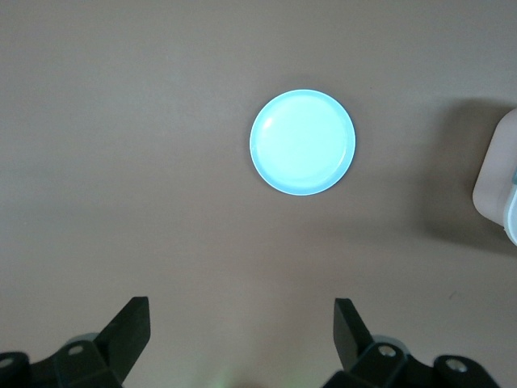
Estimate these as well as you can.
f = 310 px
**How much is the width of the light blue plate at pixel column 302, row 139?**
186 mm.

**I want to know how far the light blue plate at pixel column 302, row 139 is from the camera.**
567 mm.

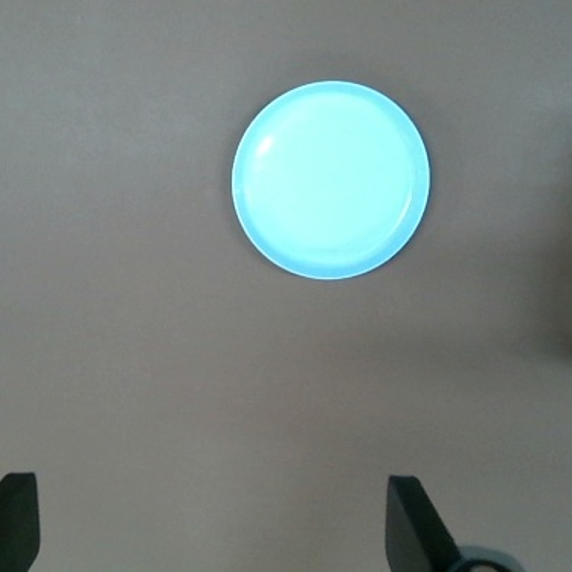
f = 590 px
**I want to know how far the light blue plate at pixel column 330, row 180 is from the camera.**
572 mm.

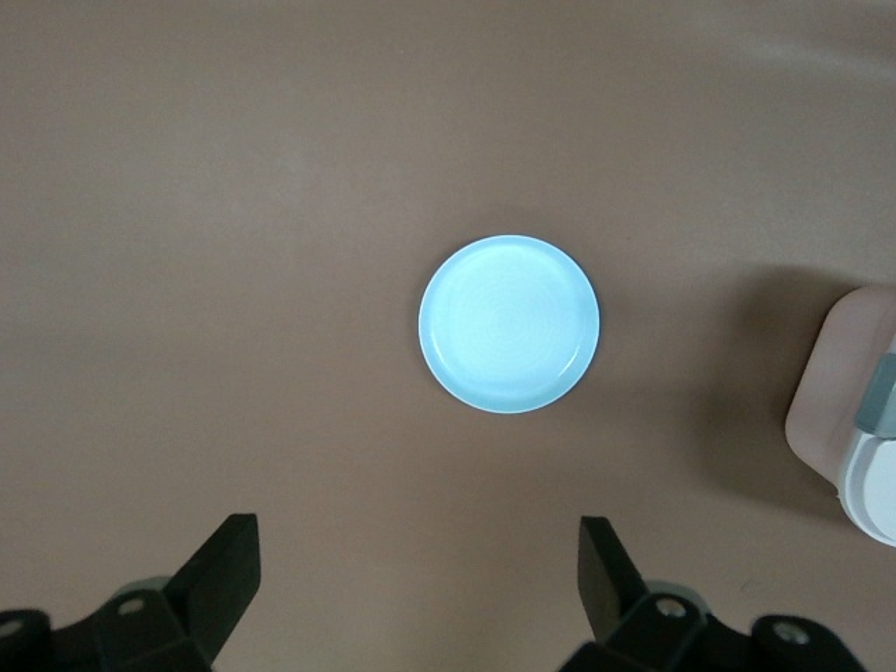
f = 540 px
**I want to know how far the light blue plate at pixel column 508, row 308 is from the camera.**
571 mm.

